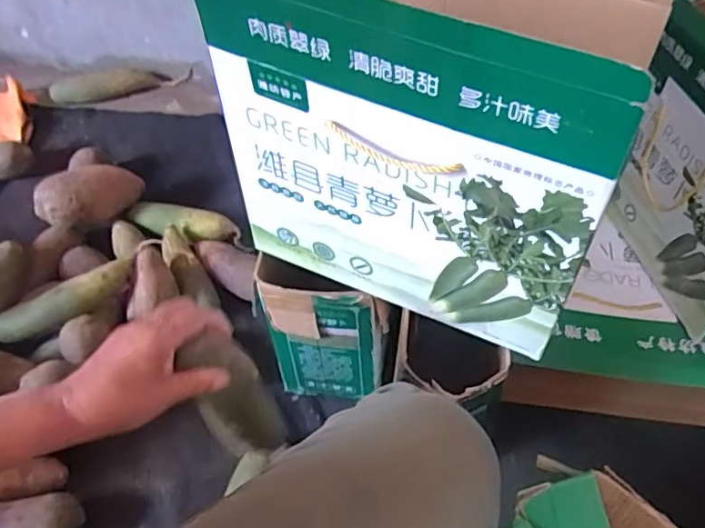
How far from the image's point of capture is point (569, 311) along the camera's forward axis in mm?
795

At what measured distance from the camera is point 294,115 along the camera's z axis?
48.8cm

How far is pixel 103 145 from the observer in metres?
1.141

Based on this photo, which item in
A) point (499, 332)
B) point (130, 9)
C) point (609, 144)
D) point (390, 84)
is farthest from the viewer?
point (130, 9)

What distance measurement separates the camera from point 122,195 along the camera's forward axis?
39.41 inches

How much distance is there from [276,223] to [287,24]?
0.256 meters

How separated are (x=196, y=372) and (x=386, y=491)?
0.650 feet

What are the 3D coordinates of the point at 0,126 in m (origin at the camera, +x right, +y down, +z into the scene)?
(-0.664, -0.269, 1.177)

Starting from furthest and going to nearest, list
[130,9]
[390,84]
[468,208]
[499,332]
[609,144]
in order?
[130,9], [499,332], [468,208], [390,84], [609,144]

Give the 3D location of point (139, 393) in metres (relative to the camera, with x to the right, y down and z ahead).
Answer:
(-0.148, 0.090, 0.444)

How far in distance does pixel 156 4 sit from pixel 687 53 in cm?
99.6

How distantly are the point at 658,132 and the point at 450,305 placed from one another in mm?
386

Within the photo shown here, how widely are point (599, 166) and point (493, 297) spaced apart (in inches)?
7.86

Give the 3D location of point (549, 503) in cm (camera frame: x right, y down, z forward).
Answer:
(15.2, 18.3, 44.0)

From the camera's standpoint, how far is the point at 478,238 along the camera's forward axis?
491 mm

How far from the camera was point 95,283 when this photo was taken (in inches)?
33.22

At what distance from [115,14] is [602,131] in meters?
1.121

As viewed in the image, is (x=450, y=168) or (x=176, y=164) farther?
(x=176, y=164)

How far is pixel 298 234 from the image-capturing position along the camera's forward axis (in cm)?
62.5

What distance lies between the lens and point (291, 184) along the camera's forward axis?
564 mm

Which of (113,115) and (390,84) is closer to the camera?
(390,84)

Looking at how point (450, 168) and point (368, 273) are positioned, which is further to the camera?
point (368, 273)

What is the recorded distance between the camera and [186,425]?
815 mm
